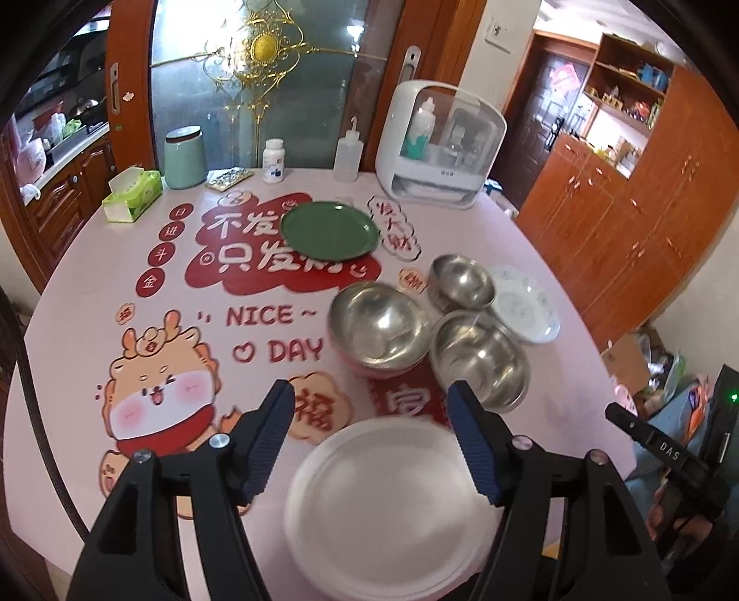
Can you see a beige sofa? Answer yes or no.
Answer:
No
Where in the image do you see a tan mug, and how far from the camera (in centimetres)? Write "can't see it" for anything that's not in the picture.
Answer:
can't see it
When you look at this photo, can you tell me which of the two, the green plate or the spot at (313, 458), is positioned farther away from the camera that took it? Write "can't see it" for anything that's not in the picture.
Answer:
green plate
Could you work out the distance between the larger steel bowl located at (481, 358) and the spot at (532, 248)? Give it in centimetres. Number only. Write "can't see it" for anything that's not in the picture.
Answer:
45.2
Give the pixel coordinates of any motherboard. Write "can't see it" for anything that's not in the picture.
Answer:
can't see it
